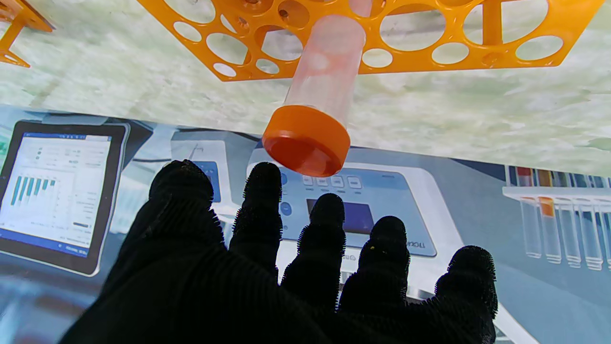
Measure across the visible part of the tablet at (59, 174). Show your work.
Real span ≈ 37.9 cm
Opposite edges: (42, 262), (70, 125)
Span in pixels = sqrt((70 - 42)^2 + (262 - 125)^2) = 140 px
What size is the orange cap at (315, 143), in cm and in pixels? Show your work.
Real span ≈ 3.2 cm
Opposite edges: (267, 124), (345, 156)
Span in pixels = sqrt((345 - 267)^2 + (156 - 124)^2) = 84 px
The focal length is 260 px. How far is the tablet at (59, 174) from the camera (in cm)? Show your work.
Depth = focal length * real span / span in pixels = 260 * 37.9 / 140 = 70.4 cm
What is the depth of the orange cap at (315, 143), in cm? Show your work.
Depth = focal length * real span / span in pixels = 260 * 3.2 / 84 = 9.9 cm
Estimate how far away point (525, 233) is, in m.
0.531
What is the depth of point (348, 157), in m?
0.602
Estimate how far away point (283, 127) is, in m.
0.094
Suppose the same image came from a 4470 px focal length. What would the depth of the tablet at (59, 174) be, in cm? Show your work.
Depth = focal length * real span / span in pixels = 4470 * 37.9 / 140 = 1210.1 cm
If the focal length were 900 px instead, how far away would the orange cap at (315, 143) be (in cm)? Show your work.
Depth = focal length * real span / span in pixels = 900 * 3.2 / 84 = 34.3 cm
